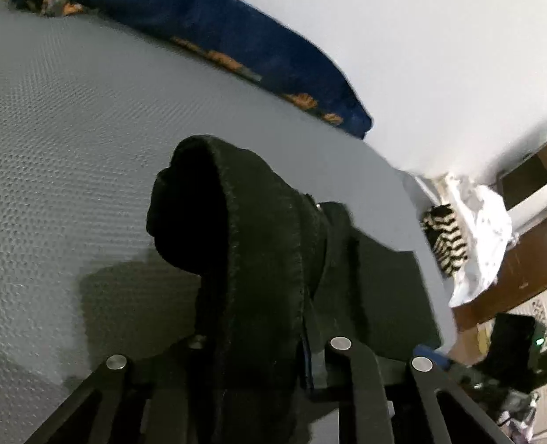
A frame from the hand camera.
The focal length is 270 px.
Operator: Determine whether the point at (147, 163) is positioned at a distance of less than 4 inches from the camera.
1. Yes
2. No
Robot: 2. No
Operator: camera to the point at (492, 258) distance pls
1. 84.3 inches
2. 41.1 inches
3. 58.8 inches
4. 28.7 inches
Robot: 2. 41.1 inches
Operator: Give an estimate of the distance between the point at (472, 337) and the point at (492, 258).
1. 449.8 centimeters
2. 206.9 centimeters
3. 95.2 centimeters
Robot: 2. 206.9 centimeters
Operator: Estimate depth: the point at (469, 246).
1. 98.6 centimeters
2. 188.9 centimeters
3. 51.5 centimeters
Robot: 1. 98.6 centimeters
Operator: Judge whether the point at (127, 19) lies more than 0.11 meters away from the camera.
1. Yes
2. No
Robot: 1. Yes
